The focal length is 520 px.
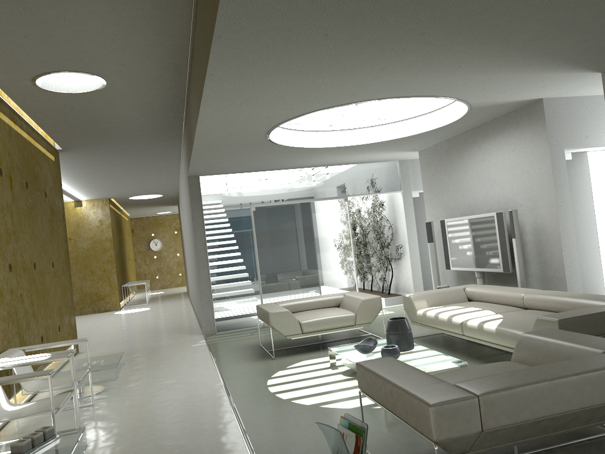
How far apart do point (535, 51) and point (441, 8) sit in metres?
1.48

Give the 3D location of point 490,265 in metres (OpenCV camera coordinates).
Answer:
(2.50, 0.51, 6.96)

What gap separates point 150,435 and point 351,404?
1616 mm

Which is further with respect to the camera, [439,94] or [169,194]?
[169,194]

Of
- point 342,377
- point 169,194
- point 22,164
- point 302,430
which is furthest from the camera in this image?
point 169,194

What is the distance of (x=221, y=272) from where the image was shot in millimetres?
8961

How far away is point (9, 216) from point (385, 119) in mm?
4920

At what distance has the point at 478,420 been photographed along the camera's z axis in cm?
241

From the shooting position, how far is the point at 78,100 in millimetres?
6104

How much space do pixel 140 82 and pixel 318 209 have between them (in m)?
4.40

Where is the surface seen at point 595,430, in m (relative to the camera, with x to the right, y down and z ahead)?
(1.82, 1.27, 3.26)

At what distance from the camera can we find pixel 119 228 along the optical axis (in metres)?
17.8

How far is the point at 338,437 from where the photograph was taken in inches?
118

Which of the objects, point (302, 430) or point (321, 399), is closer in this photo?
point (302, 430)

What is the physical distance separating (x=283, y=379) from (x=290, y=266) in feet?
13.0

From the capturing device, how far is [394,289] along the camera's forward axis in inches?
419

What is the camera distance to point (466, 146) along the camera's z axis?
762 cm

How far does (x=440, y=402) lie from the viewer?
2386mm

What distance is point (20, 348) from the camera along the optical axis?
16.4ft

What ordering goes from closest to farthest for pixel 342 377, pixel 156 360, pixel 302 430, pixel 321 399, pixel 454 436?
pixel 454 436 → pixel 302 430 → pixel 321 399 → pixel 342 377 → pixel 156 360

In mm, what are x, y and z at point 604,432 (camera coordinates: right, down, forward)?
(1852, 1261, 3217)

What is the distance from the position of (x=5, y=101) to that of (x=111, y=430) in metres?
3.82

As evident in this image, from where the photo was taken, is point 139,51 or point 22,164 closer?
point 139,51
